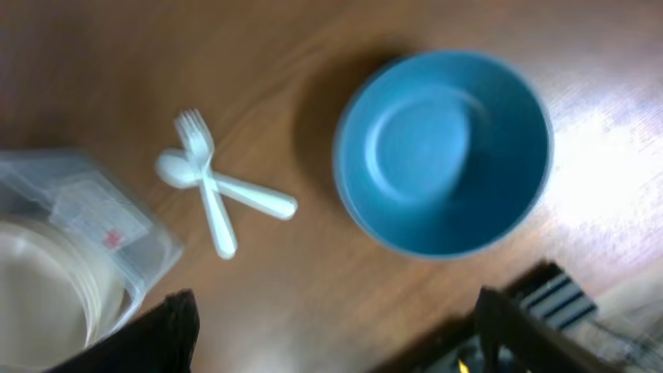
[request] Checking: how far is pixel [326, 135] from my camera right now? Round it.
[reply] approx. 34 cm
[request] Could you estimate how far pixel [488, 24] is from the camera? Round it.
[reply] approx. 30 cm
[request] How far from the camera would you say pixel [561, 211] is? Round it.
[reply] approx. 33 cm
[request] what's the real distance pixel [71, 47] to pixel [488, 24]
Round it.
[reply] approx. 41 cm
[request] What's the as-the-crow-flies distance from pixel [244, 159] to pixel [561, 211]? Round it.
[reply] approx. 33 cm
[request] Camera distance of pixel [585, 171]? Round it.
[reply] approx. 32 cm
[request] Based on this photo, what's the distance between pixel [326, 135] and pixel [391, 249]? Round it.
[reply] approx. 14 cm
